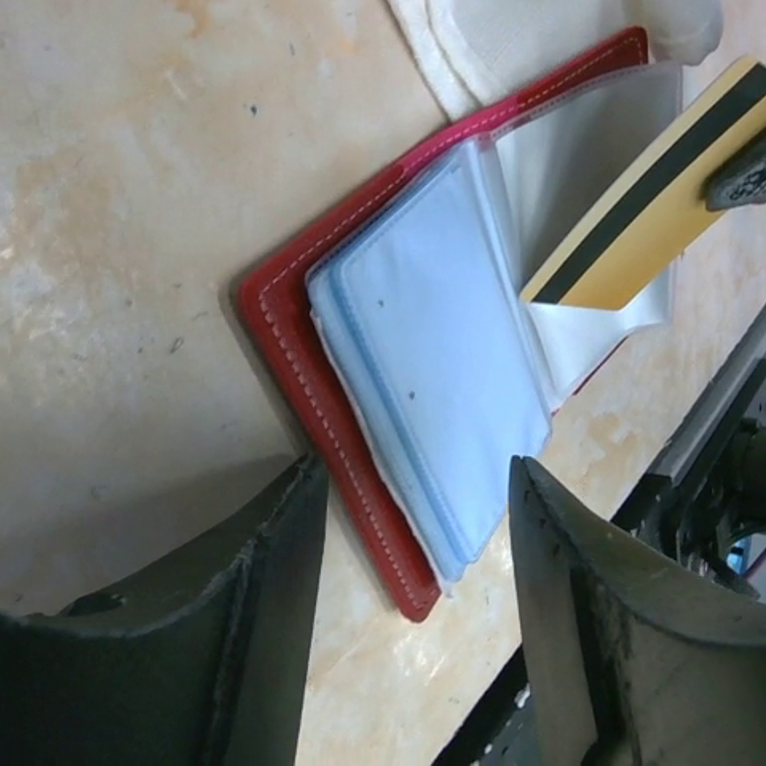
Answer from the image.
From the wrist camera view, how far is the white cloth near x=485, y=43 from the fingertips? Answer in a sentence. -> From the fingertips, the distance to the white cloth near x=485, y=43 comes to 11.6 cm.
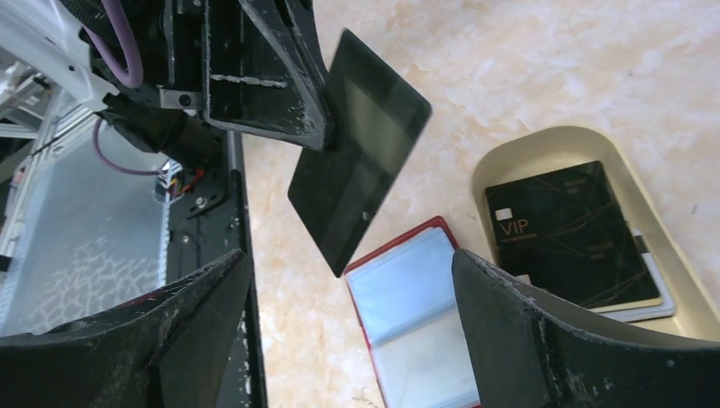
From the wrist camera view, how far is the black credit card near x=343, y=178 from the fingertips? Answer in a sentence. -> From the fingertips, the distance to the black credit card near x=343, y=178 comes to 3.2 cm.
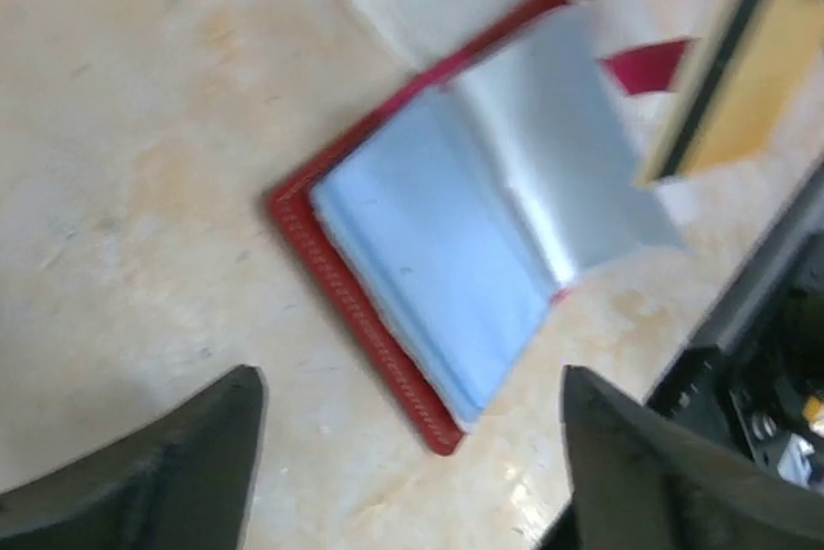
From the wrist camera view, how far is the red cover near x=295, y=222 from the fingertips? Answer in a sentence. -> From the fingertips, the distance to the red cover near x=295, y=222 comes to 6.7 cm.
